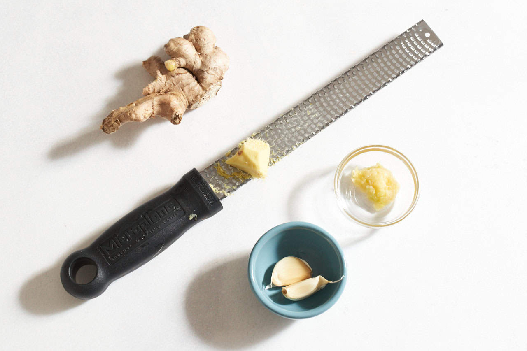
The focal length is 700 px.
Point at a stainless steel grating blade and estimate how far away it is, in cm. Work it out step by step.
Pixel: (332, 103)
Edges: (210, 185), (434, 33)
Span in the image = √((434 - 210)² + (185 - 33)²) = 271 px
True span ≈ 20.2 cm
Distance from the camera = focal length × true span / span in the image = 700 × 20.2 / 271 = 52.2 cm
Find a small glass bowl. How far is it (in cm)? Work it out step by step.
Pixel: (360, 200)
Edges: (334, 187), (418, 186)
Span in the image = √((418 - 334)² + (187 - 186)²) = 84 px
True span ≈ 6.2 cm
Distance from the camera = focal length × true span / span in the image = 700 × 6.2 / 84 = 51.7 cm
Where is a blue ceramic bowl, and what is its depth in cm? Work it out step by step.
Pixel: (306, 250)
Edges: (253, 249), (343, 287)
Span in the image = √((343 - 253)² + (287 - 249)²) = 98 px
True span ≈ 6.9 cm
Distance from the camera = focal length × true span / span in the image = 700 × 6.9 / 98 = 49.3 cm
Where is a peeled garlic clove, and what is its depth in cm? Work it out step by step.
Pixel: (306, 287)
Edges: (283, 294), (343, 276)
Span in the image = √((343 - 283)² + (294 - 276)²) = 63 px
True span ≈ 4.4 cm
Distance from the camera = focal length × true span / span in the image = 700 × 4.4 / 63 = 48.9 cm
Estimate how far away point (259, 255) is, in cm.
49.2
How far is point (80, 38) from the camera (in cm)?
53.7
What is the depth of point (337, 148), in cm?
53.4
